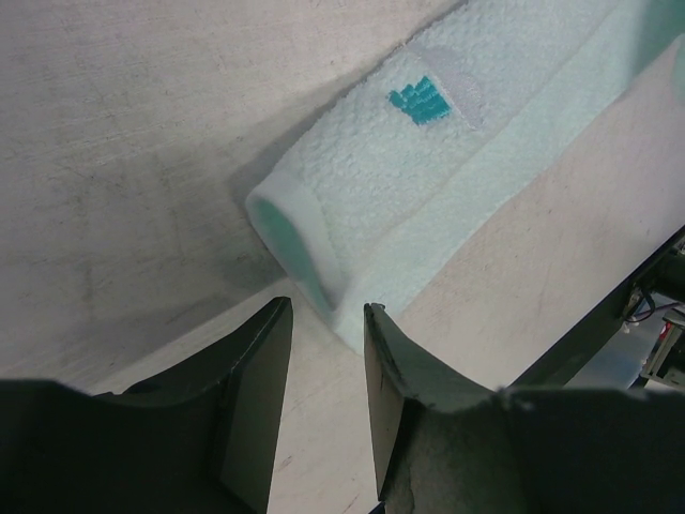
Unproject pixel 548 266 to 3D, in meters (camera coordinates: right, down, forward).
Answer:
(0.166, 0.003, 0.334)

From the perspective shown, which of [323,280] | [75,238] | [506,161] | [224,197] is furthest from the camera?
[506,161]

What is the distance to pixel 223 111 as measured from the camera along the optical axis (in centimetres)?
12.1

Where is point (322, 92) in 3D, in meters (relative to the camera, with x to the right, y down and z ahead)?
(-0.006, -0.056, 0.138)

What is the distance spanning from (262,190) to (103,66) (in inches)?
2.05

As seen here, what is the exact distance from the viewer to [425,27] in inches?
6.03

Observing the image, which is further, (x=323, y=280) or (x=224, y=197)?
(x=323, y=280)

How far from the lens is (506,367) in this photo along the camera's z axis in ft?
1.24

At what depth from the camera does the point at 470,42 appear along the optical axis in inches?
6.50

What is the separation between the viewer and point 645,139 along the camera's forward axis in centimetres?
34.7

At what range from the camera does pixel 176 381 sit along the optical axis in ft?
0.25

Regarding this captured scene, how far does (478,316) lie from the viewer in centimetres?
29.2

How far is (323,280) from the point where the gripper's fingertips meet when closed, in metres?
0.02

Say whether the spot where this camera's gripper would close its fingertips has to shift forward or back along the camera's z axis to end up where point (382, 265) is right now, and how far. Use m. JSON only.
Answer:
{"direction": "forward", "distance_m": 0.047}

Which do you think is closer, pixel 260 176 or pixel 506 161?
pixel 260 176

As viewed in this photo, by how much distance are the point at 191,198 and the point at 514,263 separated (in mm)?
234

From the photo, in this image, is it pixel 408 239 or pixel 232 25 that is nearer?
pixel 232 25

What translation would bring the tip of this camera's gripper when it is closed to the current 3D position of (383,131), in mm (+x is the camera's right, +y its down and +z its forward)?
(21, -65, 3)

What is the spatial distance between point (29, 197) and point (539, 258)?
312 millimetres

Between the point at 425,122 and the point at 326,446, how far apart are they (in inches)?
7.17

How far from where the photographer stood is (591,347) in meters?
0.56

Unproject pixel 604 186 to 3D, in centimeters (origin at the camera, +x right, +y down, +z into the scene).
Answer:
(21.3, -6.0, 33.6)

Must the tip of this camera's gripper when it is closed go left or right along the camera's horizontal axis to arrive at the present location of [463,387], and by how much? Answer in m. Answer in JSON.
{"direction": "right", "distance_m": 0.028}

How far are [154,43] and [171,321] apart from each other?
0.275ft

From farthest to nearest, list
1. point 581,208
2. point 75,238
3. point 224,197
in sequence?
point 581,208 → point 224,197 → point 75,238

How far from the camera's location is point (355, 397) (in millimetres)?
237

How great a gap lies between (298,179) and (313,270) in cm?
3.5
